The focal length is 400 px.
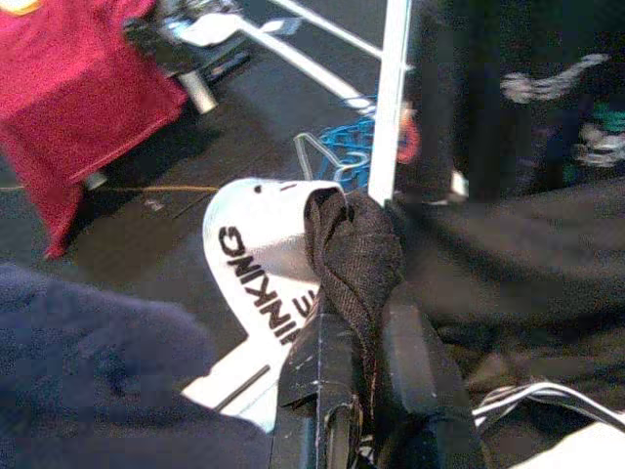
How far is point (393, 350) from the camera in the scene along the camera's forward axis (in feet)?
0.214

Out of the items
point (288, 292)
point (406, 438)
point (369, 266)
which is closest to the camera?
point (406, 438)

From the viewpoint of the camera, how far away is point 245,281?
12.8 cm

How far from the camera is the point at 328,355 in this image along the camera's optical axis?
0.064 meters

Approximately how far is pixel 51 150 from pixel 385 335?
3.776ft

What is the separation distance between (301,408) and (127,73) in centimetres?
112.6

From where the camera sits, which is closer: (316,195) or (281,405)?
(281,405)

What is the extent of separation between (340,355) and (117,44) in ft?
3.702

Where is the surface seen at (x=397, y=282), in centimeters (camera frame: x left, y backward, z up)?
(-1.7, -8.1, -1.0)

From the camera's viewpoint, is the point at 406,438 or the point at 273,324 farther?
the point at 273,324

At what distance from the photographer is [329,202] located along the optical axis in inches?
3.85

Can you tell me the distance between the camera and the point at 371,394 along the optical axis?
6.6cm

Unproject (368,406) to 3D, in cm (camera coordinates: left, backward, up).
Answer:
(-0.9, -6.5, -2.8)

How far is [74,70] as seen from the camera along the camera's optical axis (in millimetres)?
929

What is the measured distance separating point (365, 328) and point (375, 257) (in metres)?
0.018

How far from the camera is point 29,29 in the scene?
3.085 ft

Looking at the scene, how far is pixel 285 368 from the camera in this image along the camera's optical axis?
68 millimetres

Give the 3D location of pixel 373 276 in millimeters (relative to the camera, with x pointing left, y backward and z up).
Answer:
(-11, -78, -8)

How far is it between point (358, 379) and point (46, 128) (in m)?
1.141

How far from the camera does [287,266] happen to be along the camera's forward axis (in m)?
0.118

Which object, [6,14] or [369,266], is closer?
[369,266]

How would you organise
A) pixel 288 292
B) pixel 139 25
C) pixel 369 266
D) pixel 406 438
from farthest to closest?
pixel 139 25, pixel 288 292, pixel 369 266, pixel 406 438
